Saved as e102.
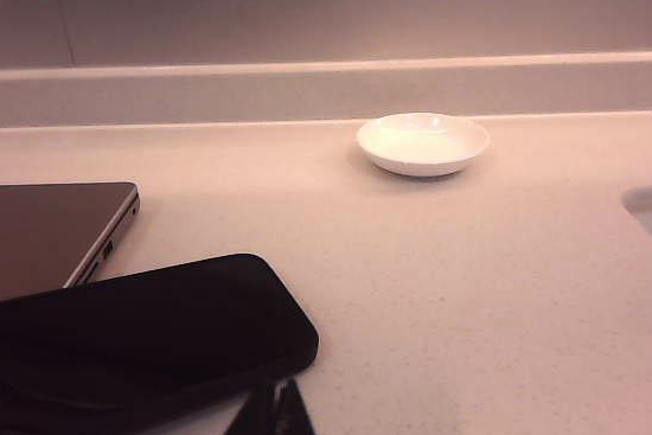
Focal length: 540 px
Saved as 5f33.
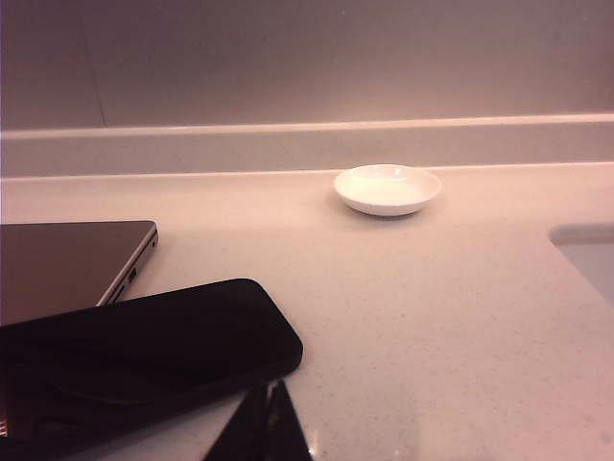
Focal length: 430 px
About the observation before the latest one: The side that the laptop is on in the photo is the left.
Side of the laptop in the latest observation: left.
